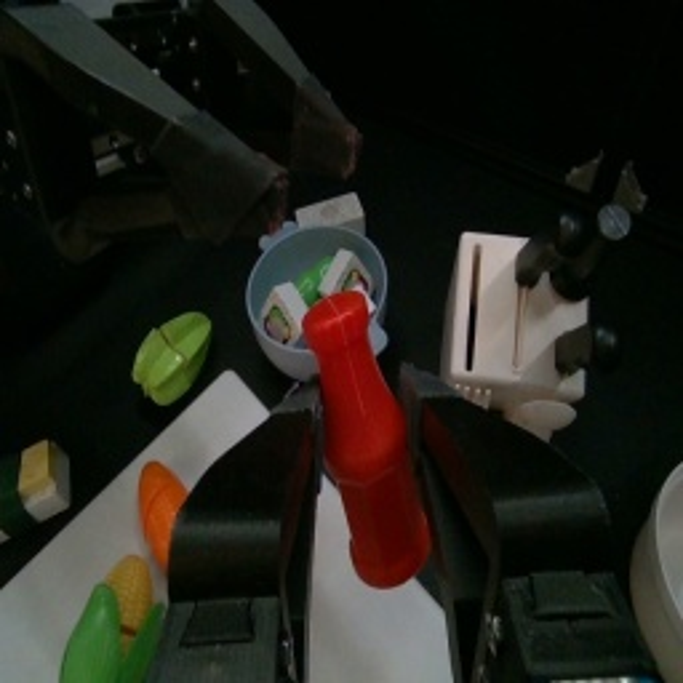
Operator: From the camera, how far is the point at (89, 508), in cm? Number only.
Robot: 31.5
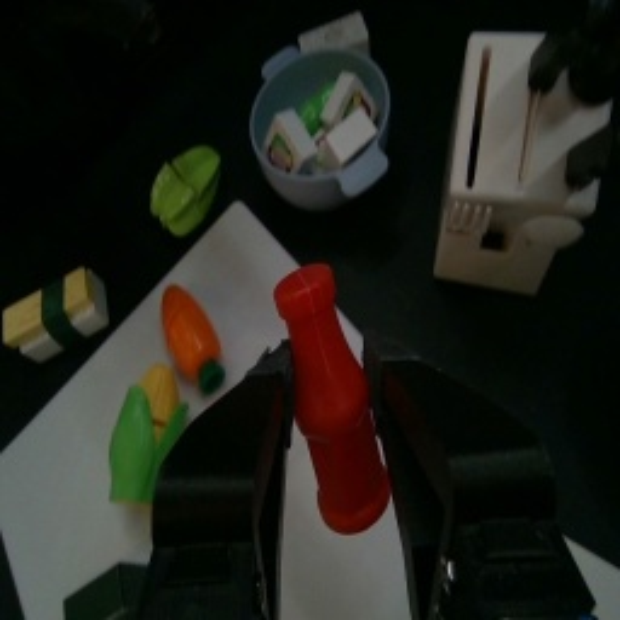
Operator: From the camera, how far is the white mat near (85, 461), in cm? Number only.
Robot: 29.2
